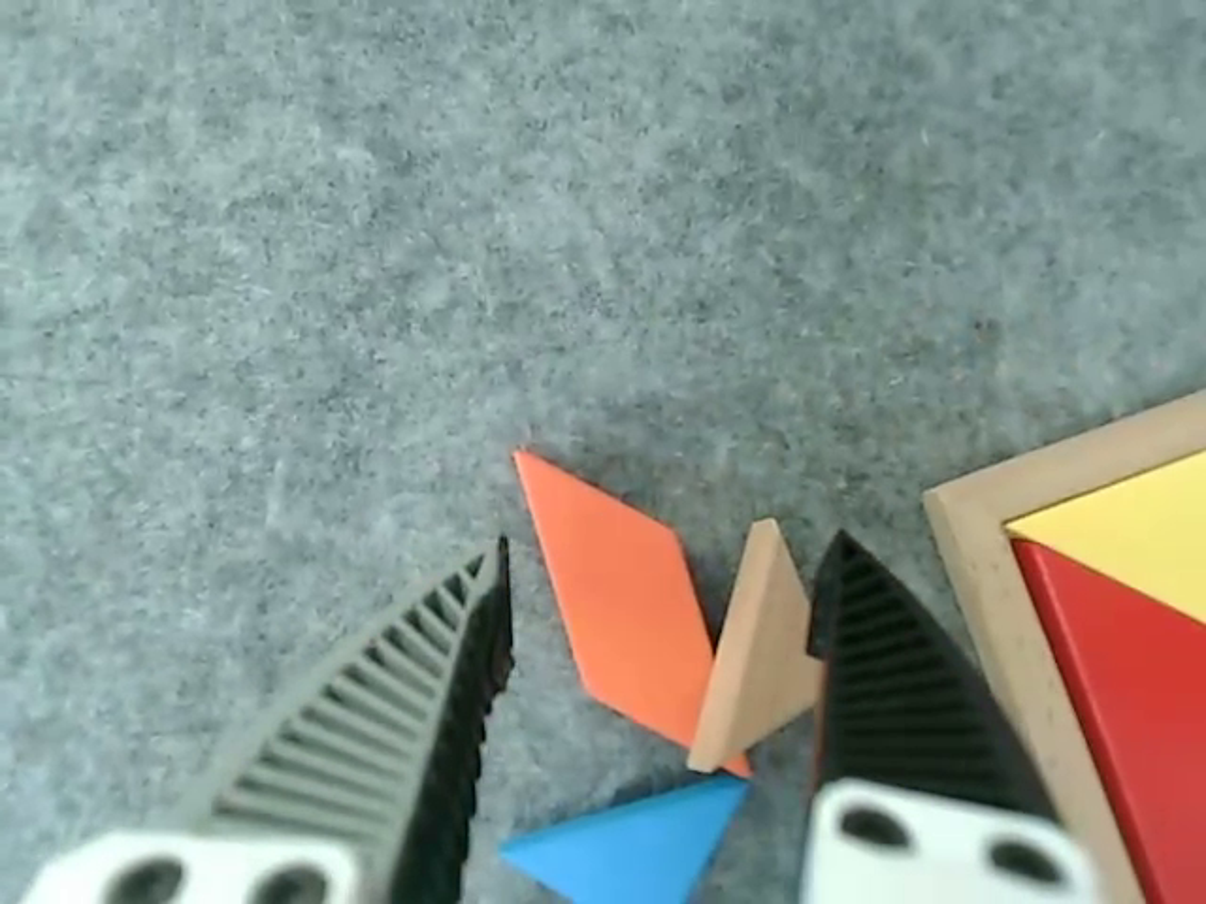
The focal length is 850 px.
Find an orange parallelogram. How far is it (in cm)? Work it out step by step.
Position in the image: (617, 564)
Opposite edges: (560, 611), (688, 573)
Size in pixels = sqrt((688 - 560)^2 + (611 - 573)^2) = 134 px
Real size: about 2.5 cm
Distance = focal length * real size / size in pixels = 850 * 2.5 / 134 = 15.9 cm
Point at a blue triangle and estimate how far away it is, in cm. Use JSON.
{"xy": [643, 852], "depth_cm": 15.5}
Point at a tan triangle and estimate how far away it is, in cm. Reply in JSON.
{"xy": [764, 682], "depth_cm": 15.7}
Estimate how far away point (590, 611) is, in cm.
15.8
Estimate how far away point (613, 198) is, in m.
0.18
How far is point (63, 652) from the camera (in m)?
0.16
